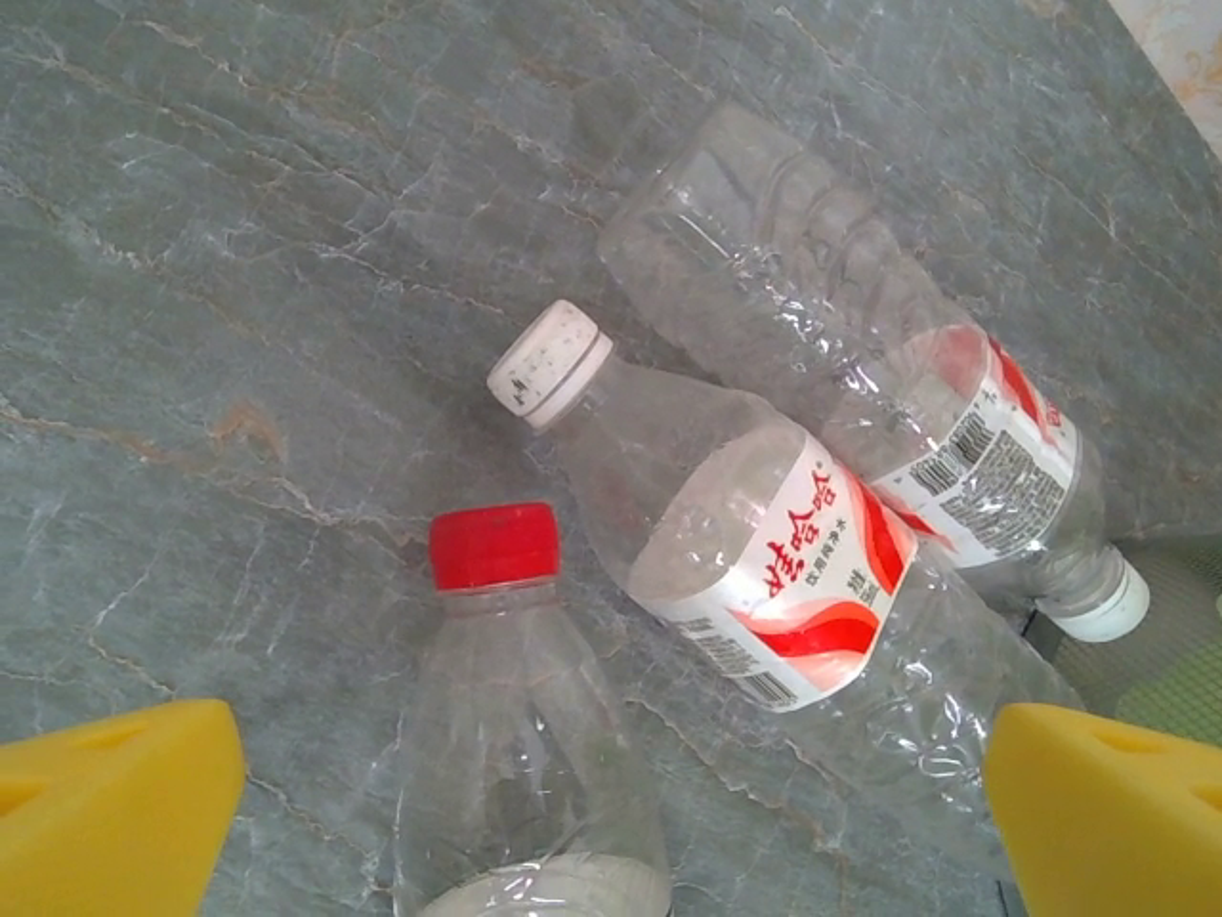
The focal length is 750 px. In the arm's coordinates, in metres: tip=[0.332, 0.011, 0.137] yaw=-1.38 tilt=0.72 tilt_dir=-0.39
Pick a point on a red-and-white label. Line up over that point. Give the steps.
Red-and-white label: pixel (764, 566)
Going straight down, the gripper lands at: (417, 644)
Error right in the image ~ 0.072 m
Error up in the image ~ 0.021 m
Image right, in the arm's axes = (cos(yaw), sin(yaw)) = (cos(-1.38), sin(-1.38)) = (0.190, -0.982)
Image up, in the arm's axes = (-sin(yaw), cos(yaw)) = (0.982, 0.190)
Move = error right * image right + error up * image up = 0.072 * (0.190, -0.982) + 0.021 * (0.982, 0.190) = (0.034, -0.067) m
Target = tip + move = (0.332, 0.011) + (0.034, -0.067) = (0.366, -0.056) m
Distance to move = sqrt(0.034**2 + (-0.067)**2) = 0.075 m
Lined up before the move (within 0.02 m)? 0.075 >= 0.02, so no
